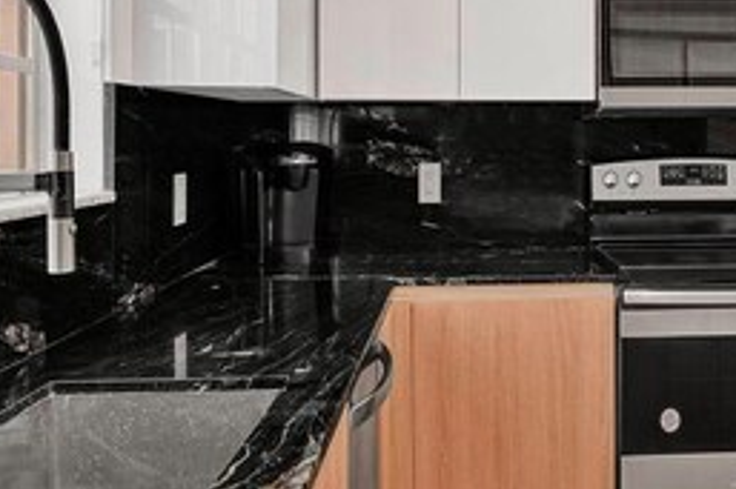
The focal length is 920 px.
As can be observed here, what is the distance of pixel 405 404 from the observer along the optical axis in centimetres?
239

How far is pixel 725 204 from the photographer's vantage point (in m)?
2.80

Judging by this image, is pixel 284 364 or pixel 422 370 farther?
pixel 422 370

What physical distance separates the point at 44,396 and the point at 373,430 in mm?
866

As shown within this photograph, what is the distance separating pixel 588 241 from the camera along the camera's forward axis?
9.46ft

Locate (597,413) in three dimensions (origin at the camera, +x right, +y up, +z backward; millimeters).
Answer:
(593, -430, -2357)

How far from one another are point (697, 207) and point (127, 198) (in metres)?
1.69

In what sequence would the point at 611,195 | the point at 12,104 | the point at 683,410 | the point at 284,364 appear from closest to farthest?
the point at 284,364 → the point at 12,104 → the point at 683,410 → the point at 611,195

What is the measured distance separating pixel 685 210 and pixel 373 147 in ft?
3.34

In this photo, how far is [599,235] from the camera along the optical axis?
2850 mm

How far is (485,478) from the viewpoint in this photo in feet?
7.91

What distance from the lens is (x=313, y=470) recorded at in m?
1.05

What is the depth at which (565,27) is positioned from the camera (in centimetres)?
252

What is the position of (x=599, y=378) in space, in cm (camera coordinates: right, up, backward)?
(60, -34, -235)

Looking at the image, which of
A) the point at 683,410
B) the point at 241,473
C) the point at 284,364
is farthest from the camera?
the point at 683,410

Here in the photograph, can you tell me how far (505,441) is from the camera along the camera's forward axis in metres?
2.39

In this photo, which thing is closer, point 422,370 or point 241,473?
point 241,473

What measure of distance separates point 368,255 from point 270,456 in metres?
1.74

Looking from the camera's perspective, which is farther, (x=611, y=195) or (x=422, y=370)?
(x=611, y=195)

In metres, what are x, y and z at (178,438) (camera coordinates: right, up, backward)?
(-0.26, -0.27, -1.44)

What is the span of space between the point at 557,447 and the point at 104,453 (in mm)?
1286

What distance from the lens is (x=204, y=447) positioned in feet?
4.68

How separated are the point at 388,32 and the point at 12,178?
1634 millimetres
